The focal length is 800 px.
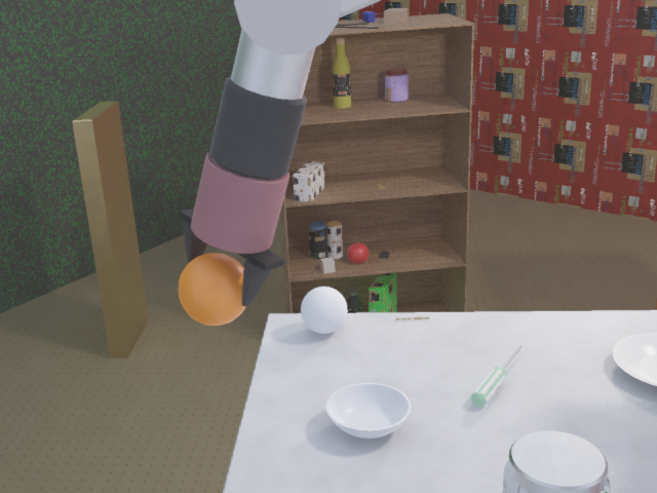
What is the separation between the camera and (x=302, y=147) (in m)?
2.918

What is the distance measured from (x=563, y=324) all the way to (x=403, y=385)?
0.282m

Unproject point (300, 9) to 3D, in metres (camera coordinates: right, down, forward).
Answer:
(-0.020, -0.164, 0.557)

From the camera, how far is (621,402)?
38.29 inches

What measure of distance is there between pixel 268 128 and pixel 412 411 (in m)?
0.487

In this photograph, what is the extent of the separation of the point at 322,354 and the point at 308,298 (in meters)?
0.085

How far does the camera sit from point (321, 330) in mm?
1131

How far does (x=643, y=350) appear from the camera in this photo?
1.066 m

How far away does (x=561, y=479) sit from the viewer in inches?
24.57

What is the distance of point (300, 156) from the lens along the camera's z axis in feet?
9.611

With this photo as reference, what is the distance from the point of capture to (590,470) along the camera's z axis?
0.632 meters

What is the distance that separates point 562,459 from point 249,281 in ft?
0.936

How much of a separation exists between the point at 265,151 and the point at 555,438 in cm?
33.5

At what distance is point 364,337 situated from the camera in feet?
3.744

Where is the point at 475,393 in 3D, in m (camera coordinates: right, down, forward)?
(0.175, 0.175, 0.965)

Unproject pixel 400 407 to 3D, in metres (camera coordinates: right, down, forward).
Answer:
(0.085, 0.188, 0.947)

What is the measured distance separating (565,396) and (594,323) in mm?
207

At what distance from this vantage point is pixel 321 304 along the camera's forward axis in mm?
1119
